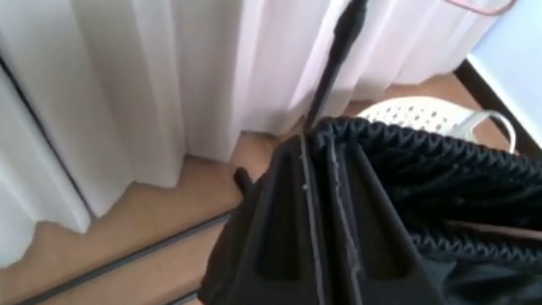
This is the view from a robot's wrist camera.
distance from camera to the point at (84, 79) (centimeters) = 85.8
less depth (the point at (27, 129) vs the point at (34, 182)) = point at (27, 129)
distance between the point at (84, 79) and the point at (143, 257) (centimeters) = 54.3
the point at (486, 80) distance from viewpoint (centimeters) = 162.2
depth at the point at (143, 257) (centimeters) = 119.2
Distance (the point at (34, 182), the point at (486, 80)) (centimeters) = 151.8
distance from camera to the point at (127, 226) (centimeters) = 123.2
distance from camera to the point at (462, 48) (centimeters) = 158.6
